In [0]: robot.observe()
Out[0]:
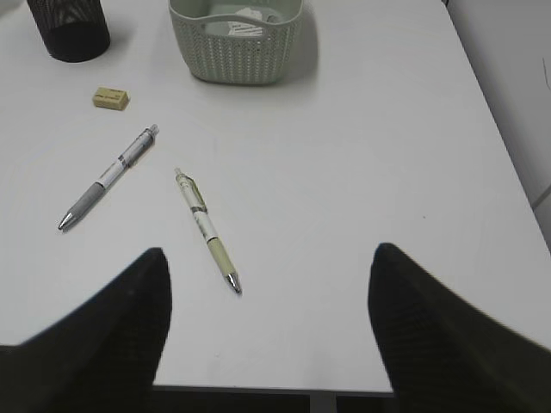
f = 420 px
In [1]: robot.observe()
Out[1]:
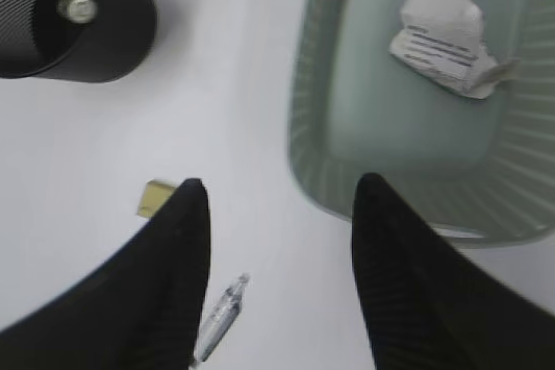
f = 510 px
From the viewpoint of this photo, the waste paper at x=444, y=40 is 303 mm away.
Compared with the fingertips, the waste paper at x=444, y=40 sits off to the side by 98 mm right.
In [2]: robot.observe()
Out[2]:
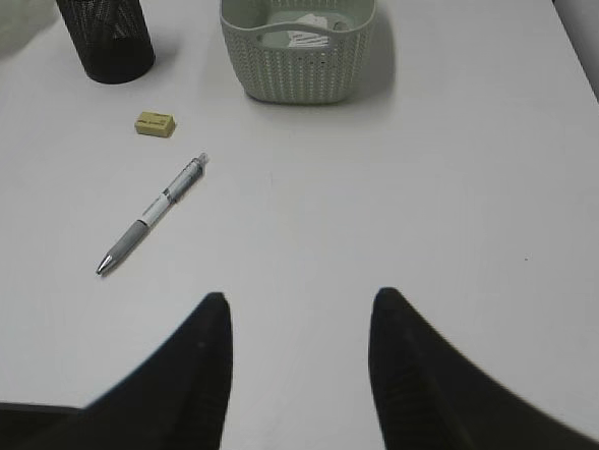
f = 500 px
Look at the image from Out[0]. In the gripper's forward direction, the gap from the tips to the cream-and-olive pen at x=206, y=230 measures 232 mm.
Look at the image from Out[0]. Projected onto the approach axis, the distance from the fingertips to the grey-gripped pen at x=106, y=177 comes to 281 mm.
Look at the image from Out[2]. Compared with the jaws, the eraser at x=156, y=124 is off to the left.
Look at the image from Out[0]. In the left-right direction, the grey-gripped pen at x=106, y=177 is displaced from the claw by 155 mm left.
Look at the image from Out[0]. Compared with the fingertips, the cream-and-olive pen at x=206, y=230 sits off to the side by 56 mm left.
